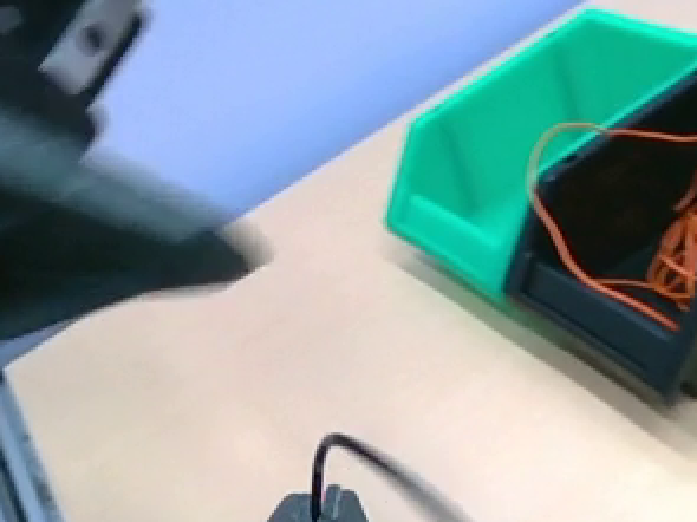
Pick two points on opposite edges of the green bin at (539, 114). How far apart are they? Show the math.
Real size ≈ 18.5 cm
Opposite edges: (423, 248), (629, 17)
Size in the image = √((629 - 423)² + (248 - 17)²) = 310 px
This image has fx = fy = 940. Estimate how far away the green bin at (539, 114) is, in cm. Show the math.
Depth = focal length × real size / size in the image = 940 × 18.5 / 310 = 56.1 cm
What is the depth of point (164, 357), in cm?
61.6
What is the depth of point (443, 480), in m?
0.448
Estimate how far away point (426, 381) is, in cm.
50.4
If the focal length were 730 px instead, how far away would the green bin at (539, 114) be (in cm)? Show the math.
Depth = focal length × real size / size in the image = 730 × 18.5 / 310 = 43.6 cm
